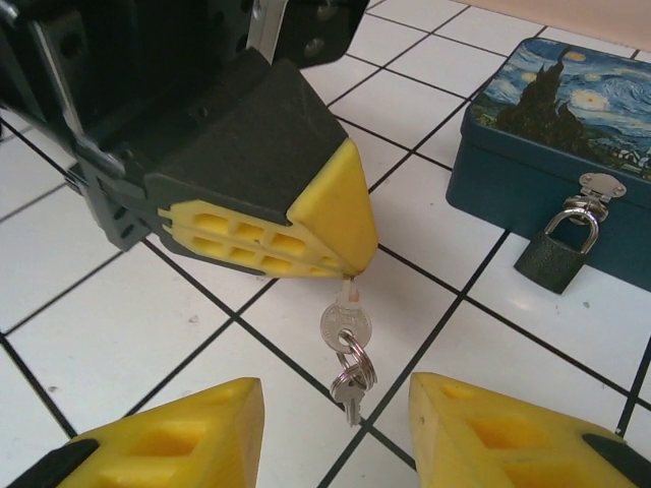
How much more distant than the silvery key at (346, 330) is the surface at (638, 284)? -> ~126mm
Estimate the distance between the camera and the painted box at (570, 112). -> ~241mm
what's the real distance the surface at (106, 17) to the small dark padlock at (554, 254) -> ~245mm
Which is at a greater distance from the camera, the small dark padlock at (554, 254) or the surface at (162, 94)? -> The small dark padlock at (554, 254)
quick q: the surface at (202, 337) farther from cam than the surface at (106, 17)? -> Yes
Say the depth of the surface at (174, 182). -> ~99mm
